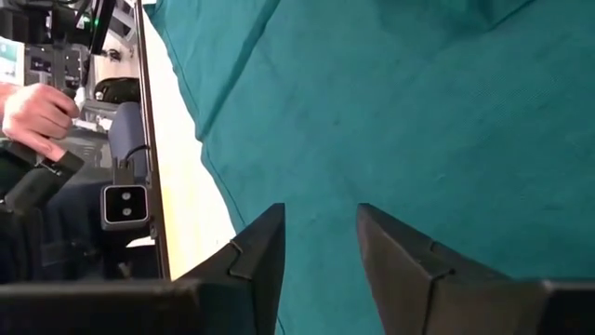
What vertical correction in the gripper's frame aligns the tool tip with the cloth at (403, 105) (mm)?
Up by 36 millimetres
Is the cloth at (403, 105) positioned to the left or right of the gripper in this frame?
Right
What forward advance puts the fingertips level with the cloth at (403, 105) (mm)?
Roughly 34 millimetres
